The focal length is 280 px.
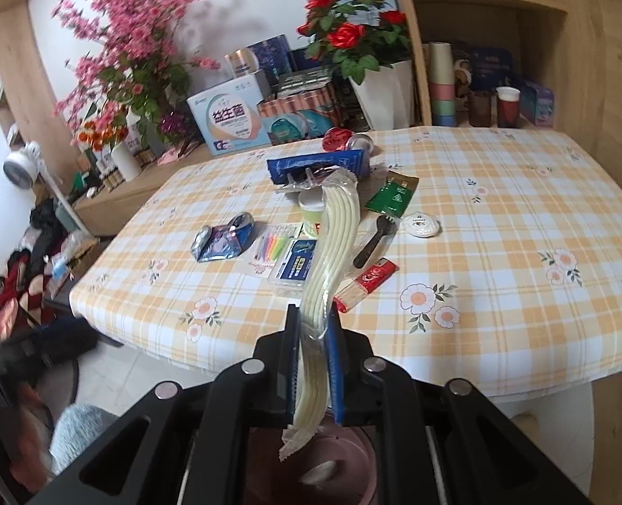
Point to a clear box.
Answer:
(294, 269)

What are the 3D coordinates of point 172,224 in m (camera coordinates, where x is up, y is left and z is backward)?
(0.060, 0.304, -0.558)

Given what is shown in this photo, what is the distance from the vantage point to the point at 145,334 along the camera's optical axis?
0.355m

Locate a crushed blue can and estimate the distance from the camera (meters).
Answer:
(222, 240), 0.437 meters

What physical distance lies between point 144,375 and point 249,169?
2.852 feet

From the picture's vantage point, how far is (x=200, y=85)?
3.283 feet

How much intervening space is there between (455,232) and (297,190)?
223mm

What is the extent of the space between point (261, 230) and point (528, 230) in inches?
15.86

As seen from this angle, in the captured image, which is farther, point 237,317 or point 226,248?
point 226,248

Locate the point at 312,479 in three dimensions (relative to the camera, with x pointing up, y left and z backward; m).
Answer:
(-0.543, -0.003, -0.500)

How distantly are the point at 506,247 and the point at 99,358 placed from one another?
151.6cm

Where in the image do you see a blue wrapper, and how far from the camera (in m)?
(319, 165), 0.381 m

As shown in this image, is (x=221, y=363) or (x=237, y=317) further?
(x=237, y=317)

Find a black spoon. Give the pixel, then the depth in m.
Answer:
(374, 240), 0.336 m

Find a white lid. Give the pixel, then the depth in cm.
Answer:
(421, 225), 33.9 cm

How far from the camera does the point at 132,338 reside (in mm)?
369

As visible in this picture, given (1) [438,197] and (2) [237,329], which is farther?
(1) [438,197]

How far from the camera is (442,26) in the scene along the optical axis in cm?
59.7

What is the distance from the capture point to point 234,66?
2.489 feet

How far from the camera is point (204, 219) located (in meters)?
0.530

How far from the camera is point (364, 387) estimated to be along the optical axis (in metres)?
0.072

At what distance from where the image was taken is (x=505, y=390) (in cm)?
18.9

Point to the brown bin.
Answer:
[358, 493]
